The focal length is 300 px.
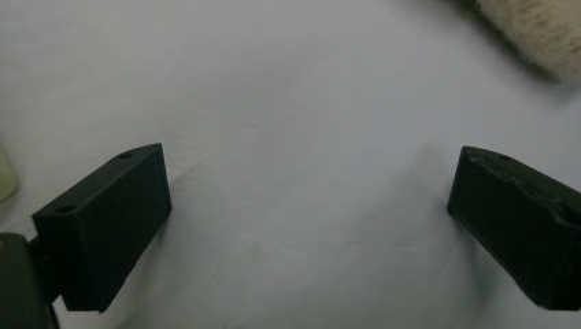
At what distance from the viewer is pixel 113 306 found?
85mm

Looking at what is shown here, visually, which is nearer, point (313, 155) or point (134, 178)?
point (134, 178)

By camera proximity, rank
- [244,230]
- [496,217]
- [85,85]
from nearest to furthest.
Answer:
[496,217], [244,230], [85,85]

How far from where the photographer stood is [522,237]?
0.062 metres

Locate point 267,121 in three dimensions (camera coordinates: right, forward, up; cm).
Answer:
(-0.9, 11.2, 1.6)

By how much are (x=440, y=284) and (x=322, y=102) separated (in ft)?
0.244

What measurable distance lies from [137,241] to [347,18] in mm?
125

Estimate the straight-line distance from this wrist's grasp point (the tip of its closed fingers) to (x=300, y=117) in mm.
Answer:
15

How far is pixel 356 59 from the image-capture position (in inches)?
4.99

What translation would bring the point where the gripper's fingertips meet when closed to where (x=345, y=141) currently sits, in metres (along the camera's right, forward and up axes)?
(0.016, 0.002, 0.004)

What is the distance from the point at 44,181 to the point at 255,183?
72mm

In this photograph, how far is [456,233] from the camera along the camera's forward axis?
0.096 metres

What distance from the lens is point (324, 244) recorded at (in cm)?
9.4

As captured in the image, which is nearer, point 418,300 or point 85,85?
point 418,300

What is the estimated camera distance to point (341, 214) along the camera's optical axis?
9.8 cm

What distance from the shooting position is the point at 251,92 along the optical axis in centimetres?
11.8

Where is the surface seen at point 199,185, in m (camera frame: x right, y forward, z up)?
(-0.031, 0.101, -0.007)

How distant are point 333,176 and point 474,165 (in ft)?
0.141

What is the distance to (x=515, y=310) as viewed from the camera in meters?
0.087

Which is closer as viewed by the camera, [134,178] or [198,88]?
[134,178]

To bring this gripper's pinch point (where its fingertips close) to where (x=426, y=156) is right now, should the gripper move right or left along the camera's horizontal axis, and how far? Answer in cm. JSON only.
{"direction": "right", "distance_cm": 4.5}

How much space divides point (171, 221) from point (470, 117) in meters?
0.117

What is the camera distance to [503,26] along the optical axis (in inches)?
5.08

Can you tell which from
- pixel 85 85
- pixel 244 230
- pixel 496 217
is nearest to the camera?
pixel 496 217

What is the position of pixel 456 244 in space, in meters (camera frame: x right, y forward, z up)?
(0.053, 0.095, -0.026)

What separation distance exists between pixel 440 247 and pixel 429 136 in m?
0.041

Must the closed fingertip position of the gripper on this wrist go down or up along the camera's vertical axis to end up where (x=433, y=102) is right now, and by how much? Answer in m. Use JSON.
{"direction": "up", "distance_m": 0.020}
